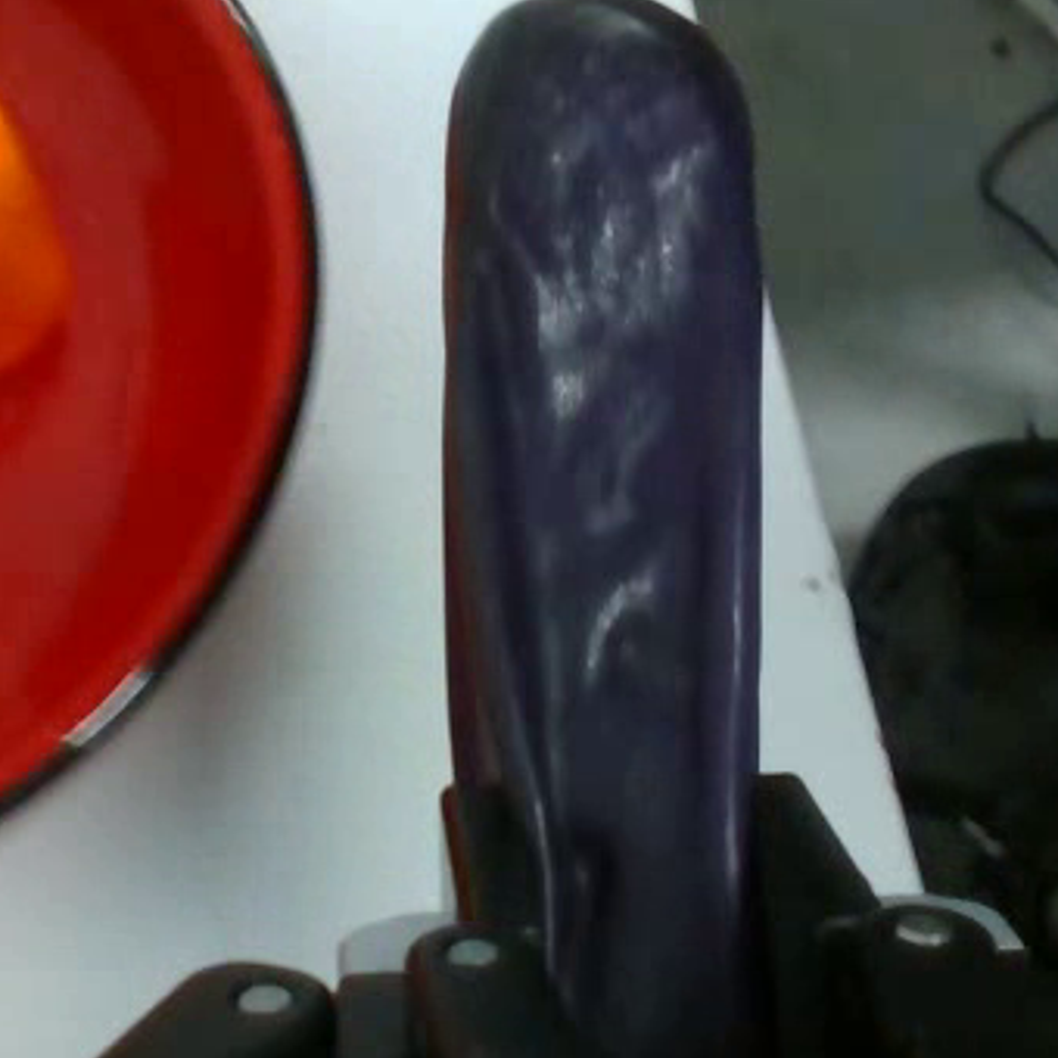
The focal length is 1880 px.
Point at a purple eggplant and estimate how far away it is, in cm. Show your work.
Pixel: (599, 244)
Opposite edges: (449, 593), (757, 580)
Apparent span = sqrt((757 - 449)**2 + (593 - 580)**2) = 308 px
Real span ~ 3.0 cm
Depth = focal length * real span / apparent span = 1880 * 3.0 / 308 = 18.3 cm
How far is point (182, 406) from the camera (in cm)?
35.2
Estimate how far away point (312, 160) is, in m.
0.39
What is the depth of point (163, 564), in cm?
32.9
